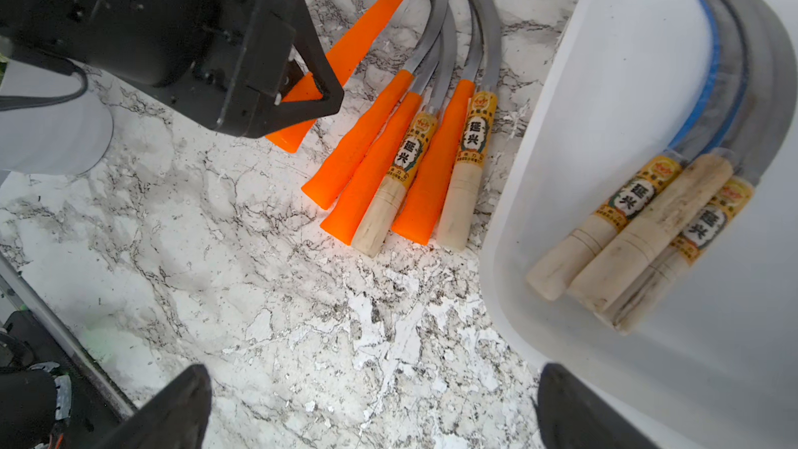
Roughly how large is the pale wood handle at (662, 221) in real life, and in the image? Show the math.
Physical span ≈ 13.2 cm
Edges: (581, 302), (725, 159)
Span in the image = √((725 − 581)² + (302 − 159)²) = 203 px
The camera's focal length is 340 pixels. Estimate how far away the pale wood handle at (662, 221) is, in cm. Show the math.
Depth = focal length × physical span / span in the image = 340 × 13.2 / 203 = 22.1 cm
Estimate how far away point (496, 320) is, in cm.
19.8
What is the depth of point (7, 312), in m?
0.371
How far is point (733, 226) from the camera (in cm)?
23.9
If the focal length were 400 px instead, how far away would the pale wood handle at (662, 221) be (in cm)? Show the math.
Depth = focal length × physical span / span in the image = 400 × 13.2 / 203 = 26.0 cm
